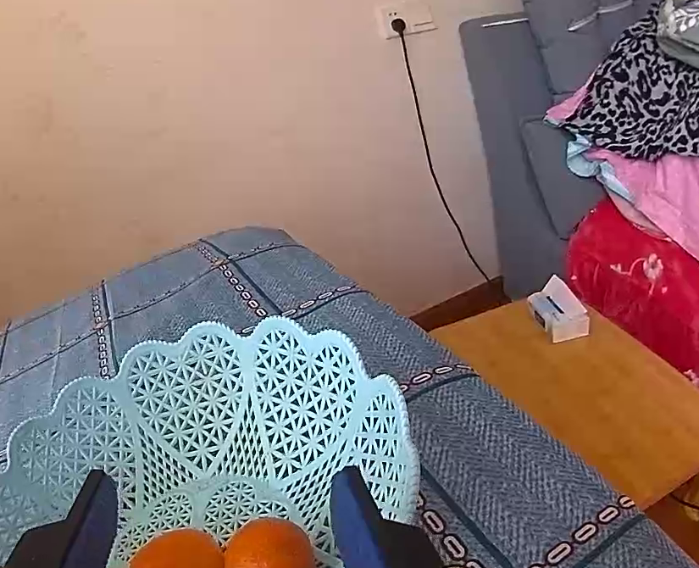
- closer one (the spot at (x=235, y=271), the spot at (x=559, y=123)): spot at (x=235, y=271)
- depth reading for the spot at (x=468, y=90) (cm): 143.3
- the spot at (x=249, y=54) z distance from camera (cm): 114.3
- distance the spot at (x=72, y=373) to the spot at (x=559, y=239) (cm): 132.2
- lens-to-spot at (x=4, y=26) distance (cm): 86.4
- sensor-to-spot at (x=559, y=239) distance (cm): 138.8
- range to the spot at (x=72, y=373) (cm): 36.7
